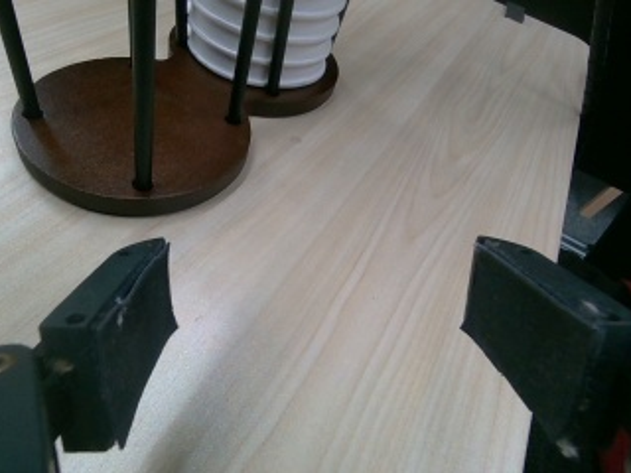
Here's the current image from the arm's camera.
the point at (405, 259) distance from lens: 20.5 cm
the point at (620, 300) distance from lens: 30.6 cm
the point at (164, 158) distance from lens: 18.6 cm
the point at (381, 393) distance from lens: 15.9 cm
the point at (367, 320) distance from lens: 17.7 cm
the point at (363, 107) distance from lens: 27.9 cm
